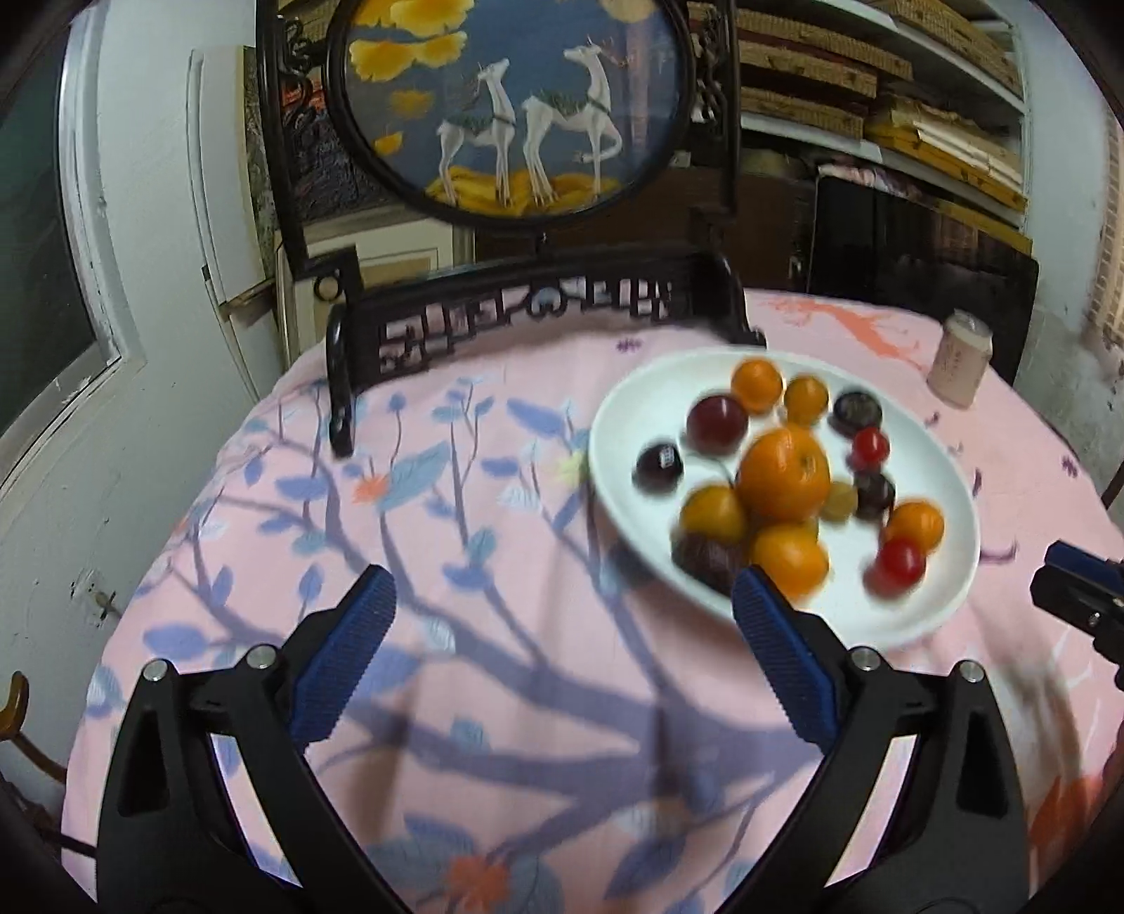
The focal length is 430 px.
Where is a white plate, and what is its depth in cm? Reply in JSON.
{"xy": [650, 404], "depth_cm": 28.6}
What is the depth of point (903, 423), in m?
0.251
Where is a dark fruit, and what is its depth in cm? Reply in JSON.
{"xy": [657, 474], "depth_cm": 22.9}
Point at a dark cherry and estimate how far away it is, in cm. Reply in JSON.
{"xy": [876, 490], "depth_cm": 20.0}
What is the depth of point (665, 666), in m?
0.167
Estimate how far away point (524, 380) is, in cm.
34.5
